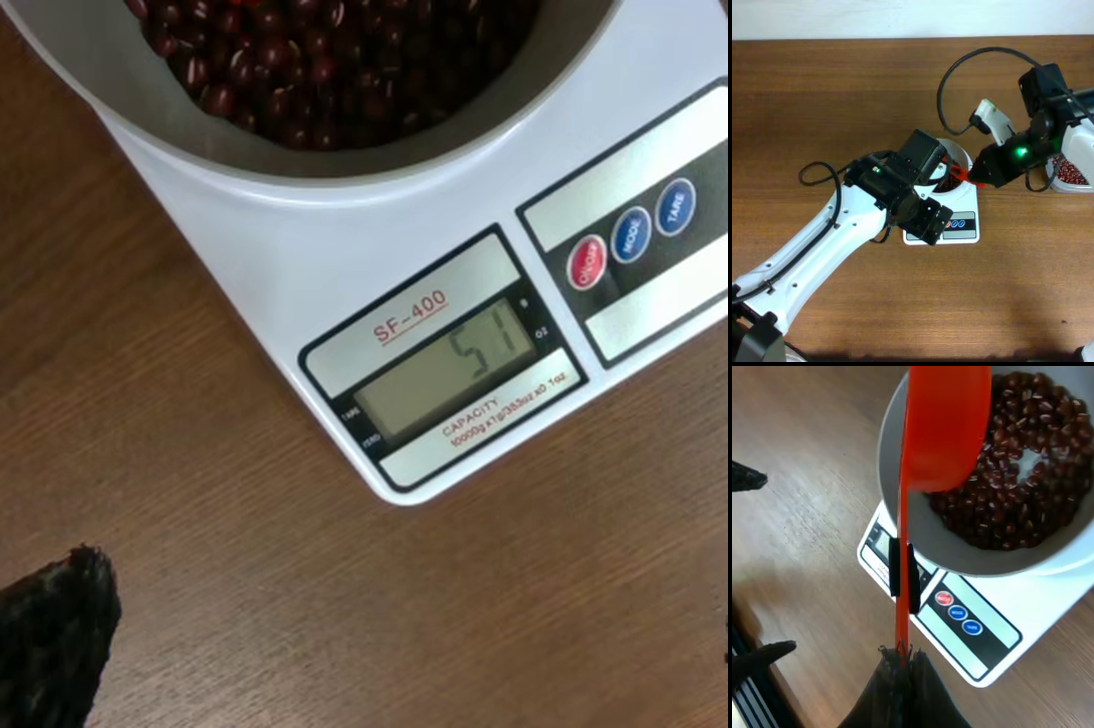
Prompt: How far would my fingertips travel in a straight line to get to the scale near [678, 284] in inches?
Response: Approximately 5.2 inches.

